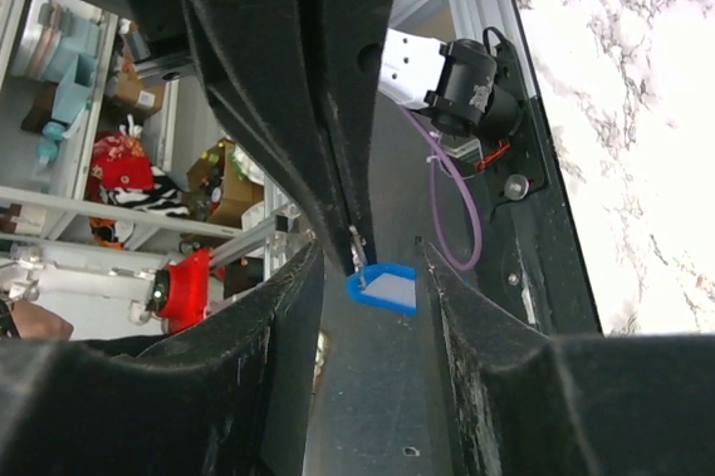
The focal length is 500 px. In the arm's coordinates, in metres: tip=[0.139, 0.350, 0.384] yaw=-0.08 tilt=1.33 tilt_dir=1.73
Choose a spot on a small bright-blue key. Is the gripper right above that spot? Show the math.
Small bright-blue key: pixel (386, 290)
Spot straight below the gripper: (707, 321)
Gap right in the picture ~ -0.015 m
Gap up in the picture ~ -0.008 m (measured parallel to the ground, though from here the point appears above the landing spot)
Picture right, in the arm's axes = (cos(yaw), sin(yaw)) = (cos(-0.08), sin(-0.08)) = (0.997, -0.080)
Picture up, in the arm's axes = (-sin(yaw), cos(yaw)) = (0.080, 0.997)
Move = gap right * picture right + gap up * picture up = -0.015 * (0.997, -0.080) + (-0.008) * (0.080, 0.997) = (-0.016, -0.007) m
Goal = tip + move = (0.139, 0.350) + (-0.016, -0.007) = (0.123, 0.343) m
Distance to move = sqrt((-0.016)**2 + (-0.007)**2) = 0.017 m
Lined up (within 0.02 m)? 0.017 < 0.02, so yes
